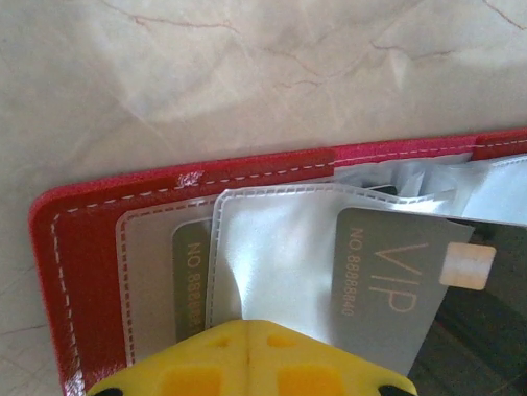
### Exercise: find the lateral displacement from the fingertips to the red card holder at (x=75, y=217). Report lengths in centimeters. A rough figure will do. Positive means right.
-3

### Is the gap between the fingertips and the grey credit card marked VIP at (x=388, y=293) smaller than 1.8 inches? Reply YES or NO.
YES

